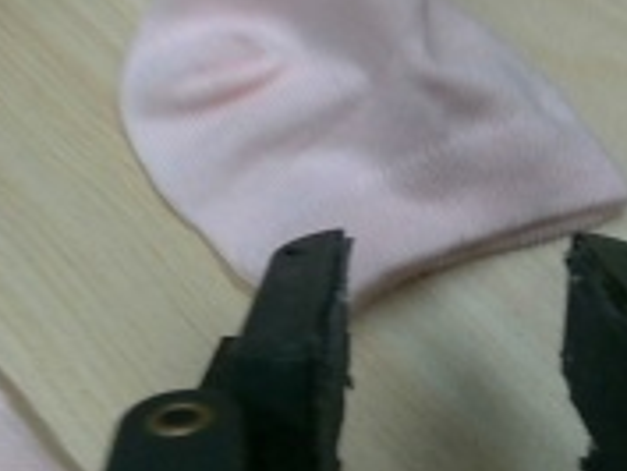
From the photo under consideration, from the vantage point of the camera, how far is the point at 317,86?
0.154m

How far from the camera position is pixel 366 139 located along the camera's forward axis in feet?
0.486

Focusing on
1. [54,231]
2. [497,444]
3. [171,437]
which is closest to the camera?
[171,437]

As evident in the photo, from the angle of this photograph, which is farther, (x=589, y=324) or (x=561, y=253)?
(x=561, y=253)

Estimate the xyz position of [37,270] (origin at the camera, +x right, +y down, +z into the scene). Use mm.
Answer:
(-49, 6, 143)

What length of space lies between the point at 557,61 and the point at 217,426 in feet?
0.373

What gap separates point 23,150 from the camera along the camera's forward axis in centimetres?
15.2

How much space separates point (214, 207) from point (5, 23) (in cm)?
6.2

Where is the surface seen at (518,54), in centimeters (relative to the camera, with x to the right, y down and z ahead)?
(4.2, -3.7, 15.3)

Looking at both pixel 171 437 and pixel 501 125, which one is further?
pixel 501 125

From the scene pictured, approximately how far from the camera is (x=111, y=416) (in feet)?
0.434

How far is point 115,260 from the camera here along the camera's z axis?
0.143m

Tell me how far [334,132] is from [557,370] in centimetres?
6.1

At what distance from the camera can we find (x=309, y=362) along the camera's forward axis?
0.072 metres

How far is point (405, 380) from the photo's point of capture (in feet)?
0.428

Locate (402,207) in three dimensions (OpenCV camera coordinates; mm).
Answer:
(17, -5, 142)

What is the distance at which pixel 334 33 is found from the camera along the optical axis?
0.153 metres

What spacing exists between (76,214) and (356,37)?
0.206ft

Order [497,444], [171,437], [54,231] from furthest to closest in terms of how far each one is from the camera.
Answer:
[54,231]
[497,444]
[171,437]

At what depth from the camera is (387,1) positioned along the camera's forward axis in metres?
0.147

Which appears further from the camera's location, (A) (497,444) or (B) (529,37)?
(B) (529,37)

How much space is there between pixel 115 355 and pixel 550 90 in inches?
3.77
